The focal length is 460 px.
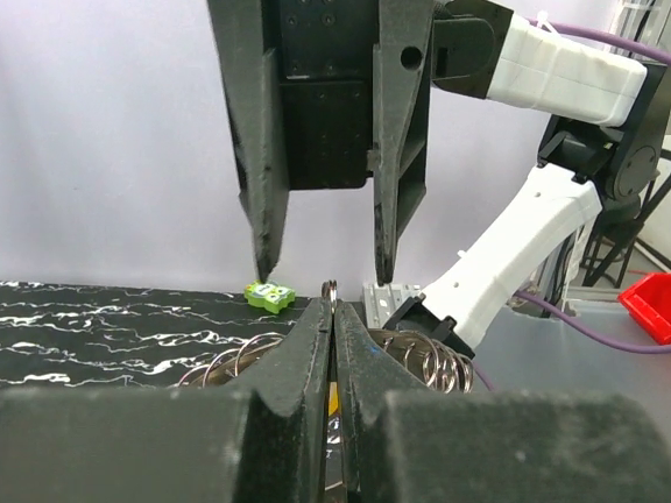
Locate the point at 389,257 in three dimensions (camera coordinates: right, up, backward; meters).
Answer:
(0.018, -0.002, -0.150)

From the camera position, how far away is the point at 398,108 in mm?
162

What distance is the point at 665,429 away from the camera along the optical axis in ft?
1.772

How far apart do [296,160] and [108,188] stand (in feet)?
1.874

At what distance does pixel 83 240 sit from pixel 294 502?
772 millimetres

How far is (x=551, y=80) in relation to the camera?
350 mm

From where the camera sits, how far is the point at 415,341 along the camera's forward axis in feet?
1.333

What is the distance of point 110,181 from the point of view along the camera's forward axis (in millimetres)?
671

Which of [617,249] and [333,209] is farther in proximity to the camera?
[617,249]

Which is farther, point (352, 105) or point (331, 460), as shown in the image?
point (352, 105)

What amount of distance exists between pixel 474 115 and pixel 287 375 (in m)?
0.630

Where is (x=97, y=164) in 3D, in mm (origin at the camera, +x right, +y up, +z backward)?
(-345, 126, -659)

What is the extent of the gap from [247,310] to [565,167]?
471mm

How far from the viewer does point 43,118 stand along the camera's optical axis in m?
0.629

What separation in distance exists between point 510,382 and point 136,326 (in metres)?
0.515

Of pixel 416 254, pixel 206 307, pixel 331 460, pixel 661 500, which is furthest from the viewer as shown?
pixel 416 254

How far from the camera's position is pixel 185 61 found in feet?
1.957

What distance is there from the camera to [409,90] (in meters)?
0.163

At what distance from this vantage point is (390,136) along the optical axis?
0.159m

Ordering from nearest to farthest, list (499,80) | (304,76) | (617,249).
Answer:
(304,76), (499,80), (617,249)

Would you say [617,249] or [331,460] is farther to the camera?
[617,249]

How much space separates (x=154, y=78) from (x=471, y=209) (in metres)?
0.491

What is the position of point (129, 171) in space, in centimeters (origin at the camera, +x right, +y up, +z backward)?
(-30.0, 11.6, -66.5)
